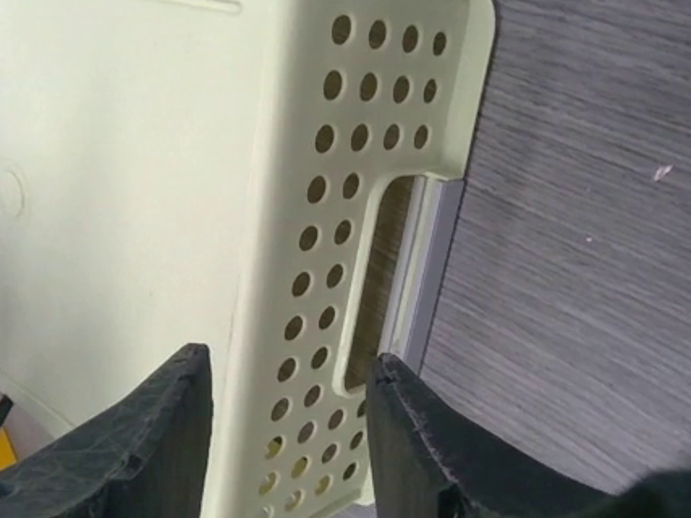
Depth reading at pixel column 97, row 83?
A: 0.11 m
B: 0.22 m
B: 0.22 m
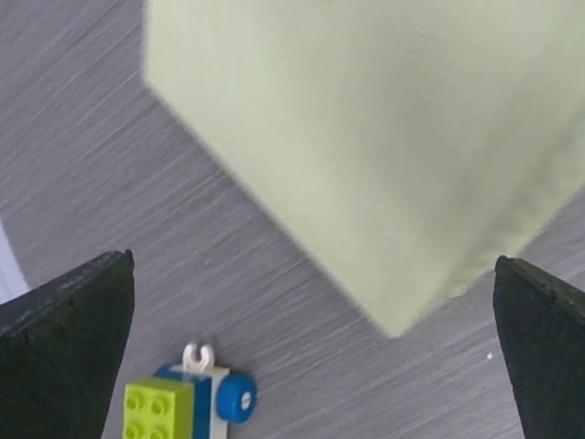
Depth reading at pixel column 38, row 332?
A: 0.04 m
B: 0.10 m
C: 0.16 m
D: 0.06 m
B: 0.10 m
